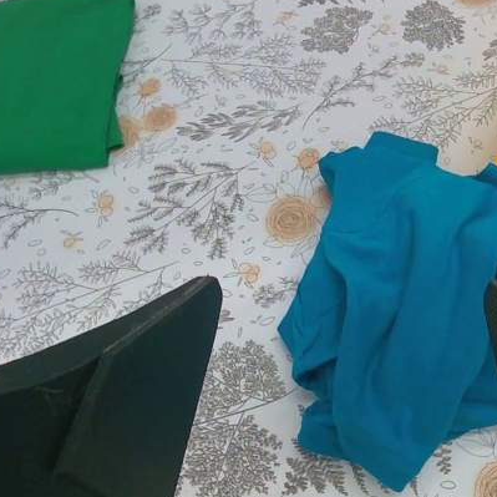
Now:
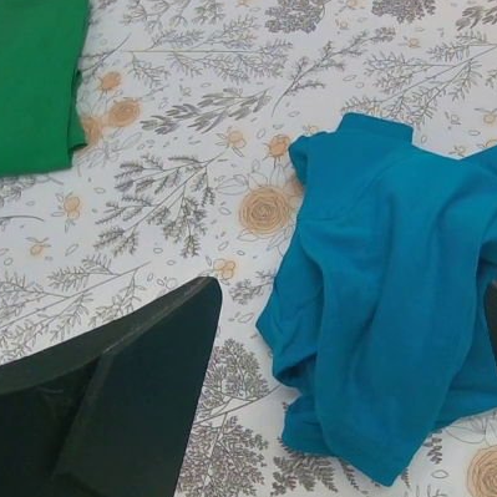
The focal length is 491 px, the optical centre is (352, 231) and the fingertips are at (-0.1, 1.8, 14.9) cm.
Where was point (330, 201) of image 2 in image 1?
[355, 214]
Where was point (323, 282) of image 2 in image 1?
[346, 291]
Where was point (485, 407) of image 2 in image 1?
[494, 421]
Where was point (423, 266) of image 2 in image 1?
[441, 281]
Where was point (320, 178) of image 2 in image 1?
[346, 192]
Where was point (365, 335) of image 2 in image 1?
[384, 344]
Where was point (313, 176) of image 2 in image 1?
[339, 189]
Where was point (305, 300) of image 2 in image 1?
[327, 307]
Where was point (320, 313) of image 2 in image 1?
[342, 320]
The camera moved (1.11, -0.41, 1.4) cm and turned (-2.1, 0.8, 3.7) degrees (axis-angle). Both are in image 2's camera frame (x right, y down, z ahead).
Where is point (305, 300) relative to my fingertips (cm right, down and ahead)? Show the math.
Match in image 1: (327, 307)
Lens distortion: small
Corrected for the turn = (327, 307) rotated by (2.1, -0.8, -3.7) degrees = (325, 290)
Disparity in x = 325 − 305 = 20 px
Pixels from centre = 325 − 352 = -27 px
Depth = (focal length × move right − pixels from centre × move ahead) / disparity = (491 × 1.11 − (-27) × 1.4) / 20 = (545.01 − (-37.8)) / 20 = 582.81 / 20 = 29.1 cm
Right of the camera = (x − centre x) × depth / focal length = (305 − 352) × 29.1 / 491 = -2.8 cm
Down from the camera = (y − centre y) × depth / focal length = (300 − 231) × 29.1 / 491 = 4.1 cm
Offset = (right, down, depth) − fingertips = (-2.8, 4.1, 29.1) − (-0.1, 1.8, 14.9) = (-2.7, 2.3, 14.2) cm
Is that point where the fingertips would close? no
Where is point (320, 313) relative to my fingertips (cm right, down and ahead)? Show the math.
Match in image 1: (342, 320)
Lens distortion: small
Corrected for the turn = (342, 320) rotated by (2.1, -0.8, -3.7) degrees = (340, 302)
Disparity in x = 340 − 320 = 20 px
Pixels from centre = 340 − 352 = -12 px
Depth = (focal length × move right − pixels from centre × move ahead) / disparity = (491 × 1.11 − (-12) × 1.4) / 20 = (545.01 − (-16.8)) / 20 = 561.81 / 20 = 28.1 cm
Right of the camera = (x − centre x) × depth / focal length = (320 − 352) × 28.1 / 491 = -1.8 cm
Down from the camera = (y − centre y) × depth / focal length = (313 − 231) × 28.1 / 491 = 4.7 cm
Offset = (right, down, depth) − fingertips = (-1.8, 4.7, 28.1) − (-0.1, 1.8, 14.9) = (-1.7, 2.9, 13.2) cm
Is that point where the fingertips would close? no
